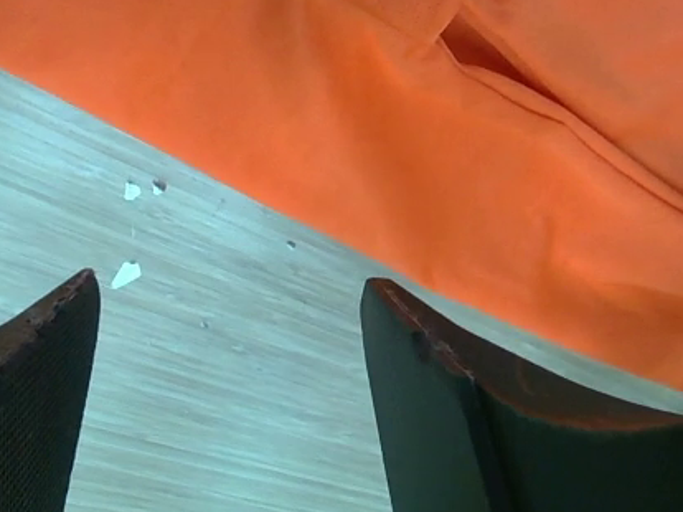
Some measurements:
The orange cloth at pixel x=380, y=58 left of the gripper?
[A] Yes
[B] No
B
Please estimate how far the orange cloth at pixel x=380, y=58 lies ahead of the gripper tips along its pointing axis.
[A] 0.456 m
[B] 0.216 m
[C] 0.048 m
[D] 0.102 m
D
